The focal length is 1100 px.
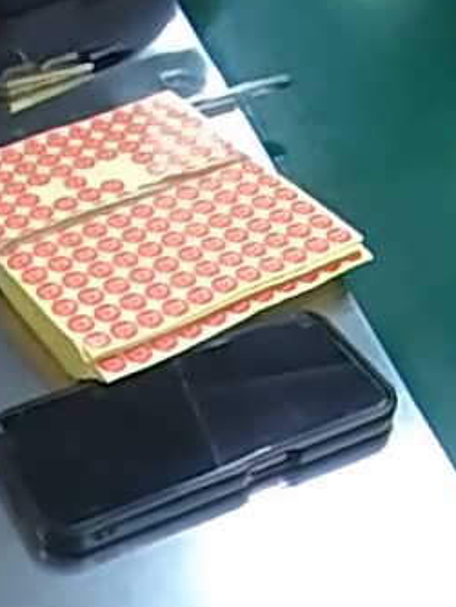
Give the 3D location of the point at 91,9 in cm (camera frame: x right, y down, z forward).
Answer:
(-10.6, -22.4, 87.4)

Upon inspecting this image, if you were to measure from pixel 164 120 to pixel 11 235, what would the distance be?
13.5cm

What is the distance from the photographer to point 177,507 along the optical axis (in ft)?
1.440

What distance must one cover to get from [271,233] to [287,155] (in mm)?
196

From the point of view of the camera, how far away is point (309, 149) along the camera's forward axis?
0.741 meters

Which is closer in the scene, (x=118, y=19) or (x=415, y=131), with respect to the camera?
(x=415, y=131)

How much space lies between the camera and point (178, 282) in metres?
0.522

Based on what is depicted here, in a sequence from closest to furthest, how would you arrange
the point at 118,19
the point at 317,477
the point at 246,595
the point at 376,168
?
the point at 246,595, the point at 317,477, the point at 376,168, the point at 118,19

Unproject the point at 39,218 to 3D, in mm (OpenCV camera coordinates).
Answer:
(-96, -42, 560)

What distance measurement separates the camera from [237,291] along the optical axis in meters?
0.525

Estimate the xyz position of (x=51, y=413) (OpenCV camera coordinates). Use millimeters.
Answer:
(-77, 48, 473)

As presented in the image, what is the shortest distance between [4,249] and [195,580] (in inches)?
8.16

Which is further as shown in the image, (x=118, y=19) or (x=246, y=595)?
(x=118, y=19)

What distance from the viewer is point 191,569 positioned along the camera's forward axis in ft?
1.375

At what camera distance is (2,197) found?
577mm

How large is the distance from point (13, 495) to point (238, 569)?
0.099m

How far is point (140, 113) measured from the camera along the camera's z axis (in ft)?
2.108

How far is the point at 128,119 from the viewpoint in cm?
64.0

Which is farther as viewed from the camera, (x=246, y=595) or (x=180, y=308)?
(x=180, y=308)

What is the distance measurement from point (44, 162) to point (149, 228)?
3.39 inches

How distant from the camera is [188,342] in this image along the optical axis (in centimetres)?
50.6

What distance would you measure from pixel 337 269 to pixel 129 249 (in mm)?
103

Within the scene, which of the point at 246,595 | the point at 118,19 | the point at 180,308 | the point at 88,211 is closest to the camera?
the point at 246,595
